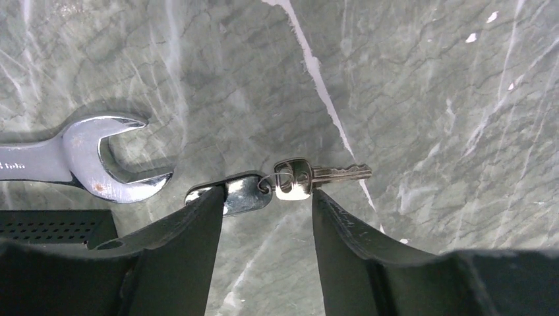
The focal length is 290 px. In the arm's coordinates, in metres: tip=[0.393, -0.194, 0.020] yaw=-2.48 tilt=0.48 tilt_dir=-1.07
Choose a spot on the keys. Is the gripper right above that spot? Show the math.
Keys: pixel (293, 179)
Going straight down, the gripper lands at: (266, 190)
Offset right in the picture: about 0.014 m
Offset up in the picture: about 0.005 m
Picture right, in the arm's axes = (cos(yaw), sin(yaw)) = (cos(-2.48), sin(-2.48)) = (-0.789, -0.614)
Picture up, in the arm's axes = (-sin(yaw), cos(yaw)) = (0.614, -0.789)
Move = offset right * picture right + offset up * picture up = 0.014 * (-0.789, -0.614) + 0.005 * (0.614, -0.789) = (-0.008, -0.013) m
Goal = tip + move = (0.393, -0.194) + (-0.008, -0.013) = (0.385, -0.207) m
Distance to move = sqrt((-0.008)^2 + (-0.013)^2) = 0.015 m
Lined up (within 0.02 m)? 0.015 < 0.02, so yes
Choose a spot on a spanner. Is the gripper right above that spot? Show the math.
Spanner: pixel (99, 158)
Going straight down, the gripper lands at: (266, 190)
Offset right in the picture: about -0.079 m
Offset up in the picture: about 0.022 m
Picture right, in the arm's axes = (cos(yaw), sin(yaw)) = (cos(-2.48), sin(-2.48)) = (-0.789, -0.614)
Picture up, in the arm's axes = (-sin(yaw), cos(yaw)) = (0.614, -0.789)
Move = offset right * picture right + offset up * picture up = -0.079 * (-0.789, -0.614) + 0.022 * (0.614, -0.789) = (0.076, 0.031) m
Goal = tip + move = (0.393, -0.194) + (0.076, 0.031) = (0.469, -0.163) m
Distance to move = sqrt(0.076^2 + 0.031^2) = 0.082 m
Lined up (within 0.02 m)? 0.082 >= 0.02, so no
